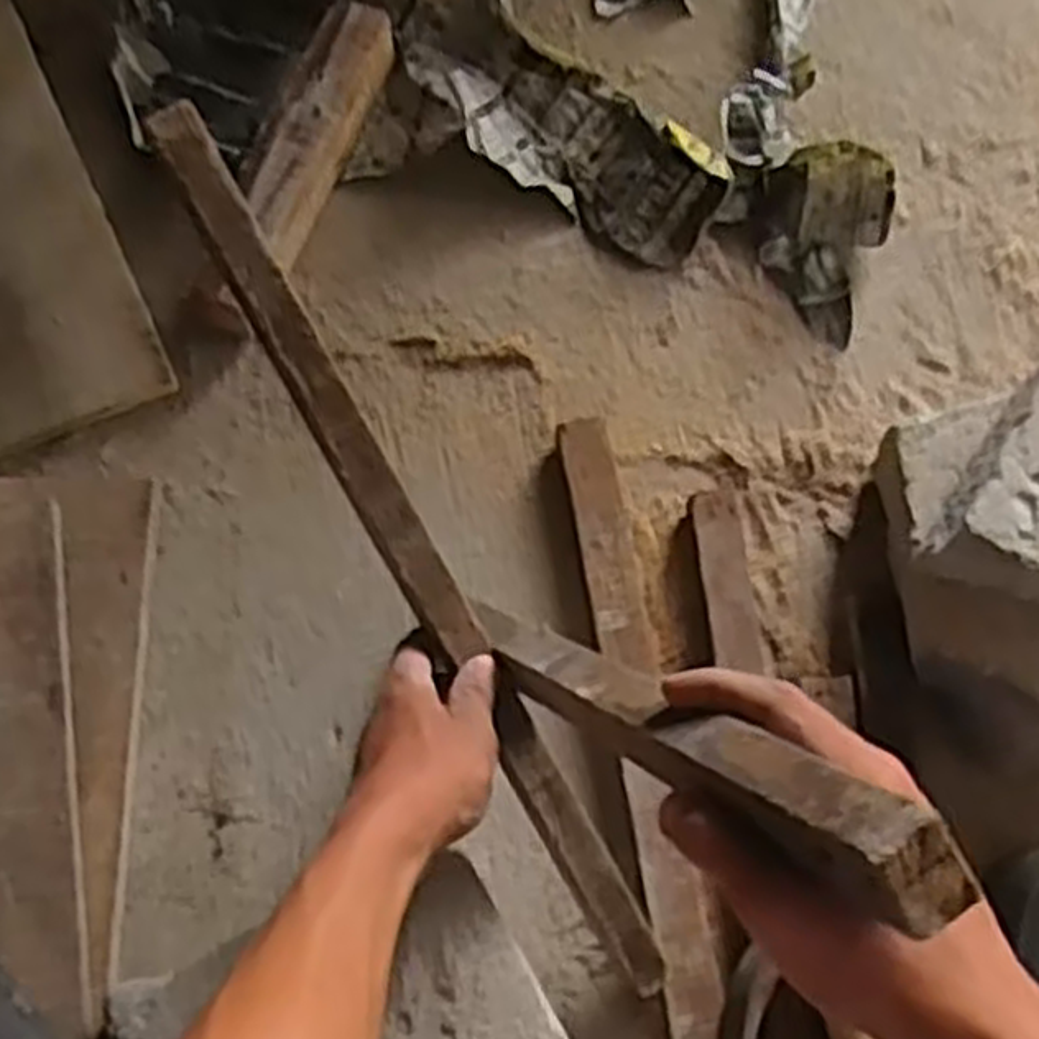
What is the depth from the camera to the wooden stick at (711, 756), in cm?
47.4
